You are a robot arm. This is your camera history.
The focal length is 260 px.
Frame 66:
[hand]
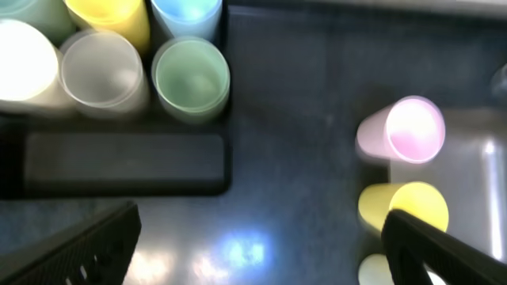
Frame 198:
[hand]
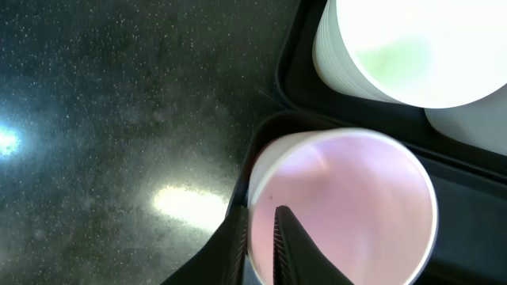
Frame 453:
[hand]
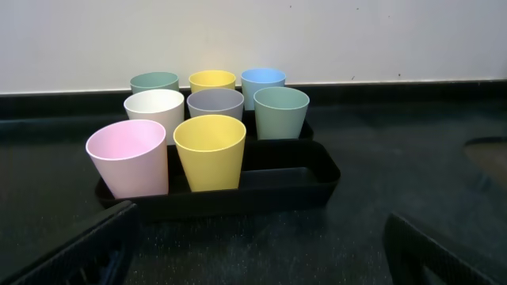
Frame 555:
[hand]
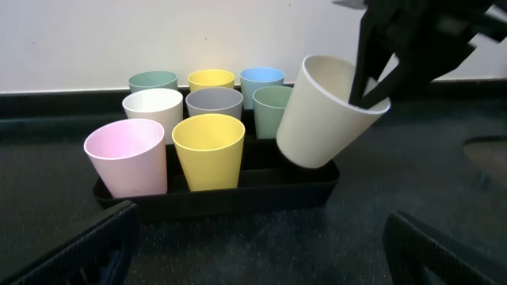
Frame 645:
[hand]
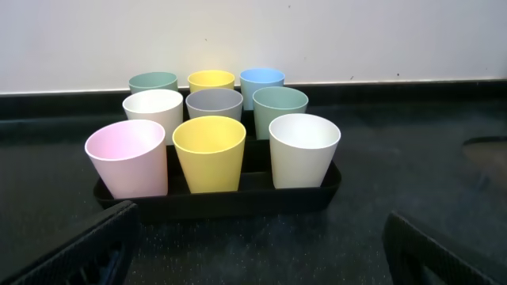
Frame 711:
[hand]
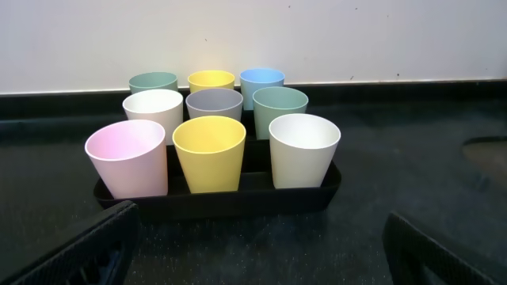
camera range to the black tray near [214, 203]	273 millimeters
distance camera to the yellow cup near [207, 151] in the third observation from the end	236 millimeters
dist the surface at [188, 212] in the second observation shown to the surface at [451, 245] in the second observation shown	191 millimeters
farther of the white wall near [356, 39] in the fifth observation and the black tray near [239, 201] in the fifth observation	the white wall
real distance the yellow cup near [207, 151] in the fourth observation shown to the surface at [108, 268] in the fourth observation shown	156 millimeters
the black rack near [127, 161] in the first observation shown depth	321 millimeters
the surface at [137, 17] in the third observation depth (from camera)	400 millimeters
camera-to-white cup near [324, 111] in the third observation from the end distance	189 millimeters
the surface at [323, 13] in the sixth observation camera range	426 millimeters
